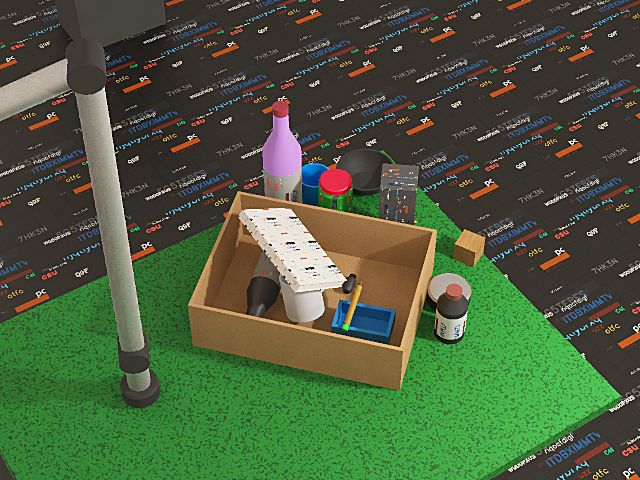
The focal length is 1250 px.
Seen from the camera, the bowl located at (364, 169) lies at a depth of 8.7 ft.
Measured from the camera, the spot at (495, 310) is 7.9 ft away.
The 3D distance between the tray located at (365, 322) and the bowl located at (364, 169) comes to 1.4 ft.
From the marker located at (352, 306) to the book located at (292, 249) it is 0.5 ft.
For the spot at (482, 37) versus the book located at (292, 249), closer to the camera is the book located at (292, 249).
